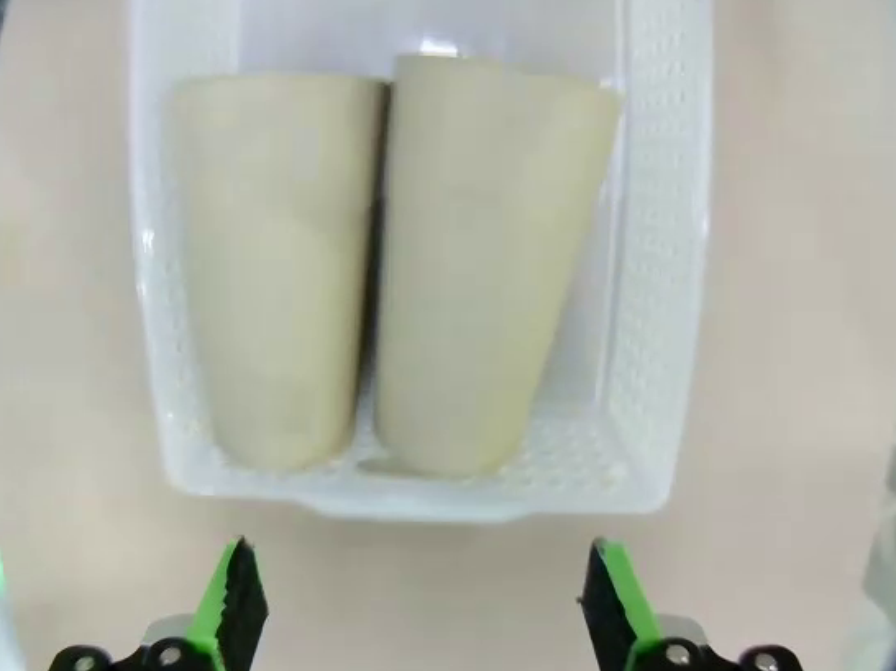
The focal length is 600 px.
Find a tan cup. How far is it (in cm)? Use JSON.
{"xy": [498, 155], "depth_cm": 17.7}
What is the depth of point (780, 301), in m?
0.284
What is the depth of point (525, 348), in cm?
22.1
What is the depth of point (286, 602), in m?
0.323
